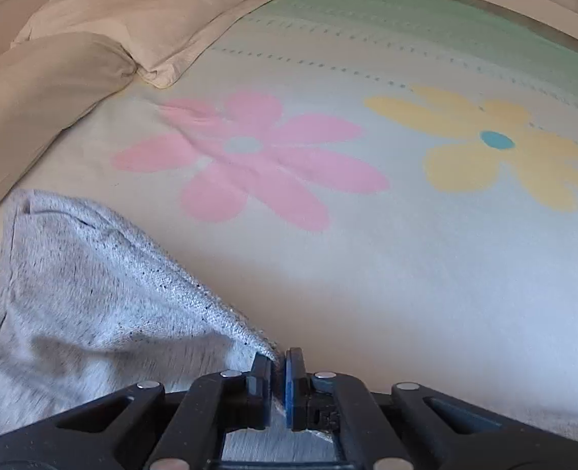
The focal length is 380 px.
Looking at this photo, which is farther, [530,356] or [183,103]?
[183,103]

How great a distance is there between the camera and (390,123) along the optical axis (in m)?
0.414

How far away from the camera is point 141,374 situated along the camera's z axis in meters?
0.187

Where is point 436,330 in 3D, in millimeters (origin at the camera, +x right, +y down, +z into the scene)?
(106, 66, 253)

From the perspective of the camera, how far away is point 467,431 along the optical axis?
72mm

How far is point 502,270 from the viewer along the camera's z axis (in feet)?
0.941

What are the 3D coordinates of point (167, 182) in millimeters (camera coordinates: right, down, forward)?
(-116, -52, 351)

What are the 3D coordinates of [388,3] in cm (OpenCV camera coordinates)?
(22.0, -52.8, 72.8)

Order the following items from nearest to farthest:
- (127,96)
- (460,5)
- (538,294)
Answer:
(538,294)
(127,96)
(460,5)

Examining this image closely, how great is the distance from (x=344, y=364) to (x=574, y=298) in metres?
0.225

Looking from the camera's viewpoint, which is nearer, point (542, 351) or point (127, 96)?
point (542, 351)

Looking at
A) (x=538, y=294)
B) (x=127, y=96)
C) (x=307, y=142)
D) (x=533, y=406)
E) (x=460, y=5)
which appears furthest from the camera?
(x=460, y=5)

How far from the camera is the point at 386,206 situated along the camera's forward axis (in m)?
0.330

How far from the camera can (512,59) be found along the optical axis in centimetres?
59.2

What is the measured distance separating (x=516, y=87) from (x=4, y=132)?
74.7 centimetres

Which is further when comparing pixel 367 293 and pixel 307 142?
pixel 307 142

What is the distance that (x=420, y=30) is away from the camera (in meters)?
0.629

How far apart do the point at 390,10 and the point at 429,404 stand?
82.8cm

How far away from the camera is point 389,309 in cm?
26.4

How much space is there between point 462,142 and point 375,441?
40.9 centimetres

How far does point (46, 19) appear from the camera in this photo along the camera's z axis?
541 mm

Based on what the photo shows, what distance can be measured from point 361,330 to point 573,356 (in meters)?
0.184

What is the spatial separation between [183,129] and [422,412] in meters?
0.396
